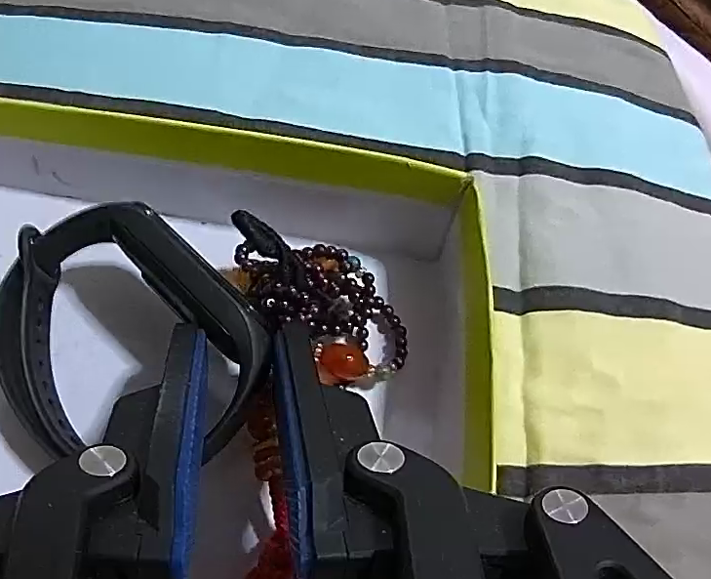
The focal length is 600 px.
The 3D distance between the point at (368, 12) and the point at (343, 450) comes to 20 centimeters.
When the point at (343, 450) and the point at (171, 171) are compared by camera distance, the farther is the point at (171, 171).
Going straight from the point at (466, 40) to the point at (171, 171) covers 14 centimeters.
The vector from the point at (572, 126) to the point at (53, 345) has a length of 19 centimeters.
